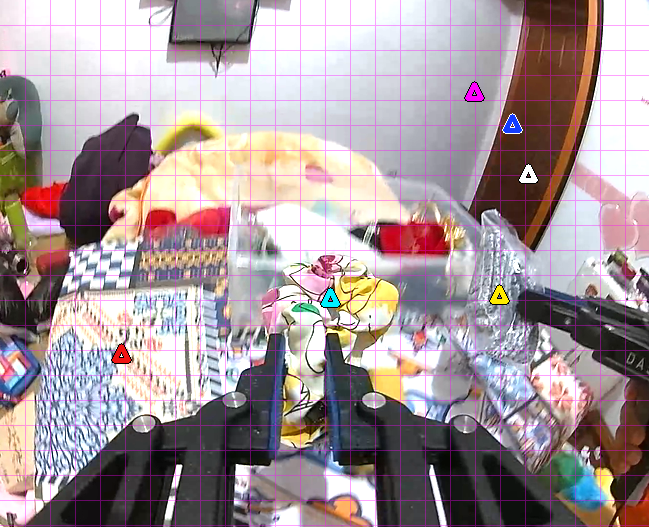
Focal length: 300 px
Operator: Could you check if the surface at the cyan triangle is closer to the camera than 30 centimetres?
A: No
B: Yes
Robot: B
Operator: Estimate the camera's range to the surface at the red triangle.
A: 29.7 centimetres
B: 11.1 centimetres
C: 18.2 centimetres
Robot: C
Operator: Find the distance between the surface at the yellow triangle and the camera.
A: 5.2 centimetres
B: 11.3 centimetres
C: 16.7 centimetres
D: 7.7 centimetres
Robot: C
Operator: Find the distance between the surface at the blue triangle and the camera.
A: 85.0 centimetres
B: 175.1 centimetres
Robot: B
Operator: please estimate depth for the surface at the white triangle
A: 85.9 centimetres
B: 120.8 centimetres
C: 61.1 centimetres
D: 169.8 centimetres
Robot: D
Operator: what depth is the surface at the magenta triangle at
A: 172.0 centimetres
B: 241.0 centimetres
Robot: A
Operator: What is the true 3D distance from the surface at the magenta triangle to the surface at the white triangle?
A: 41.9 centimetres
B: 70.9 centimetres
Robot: B
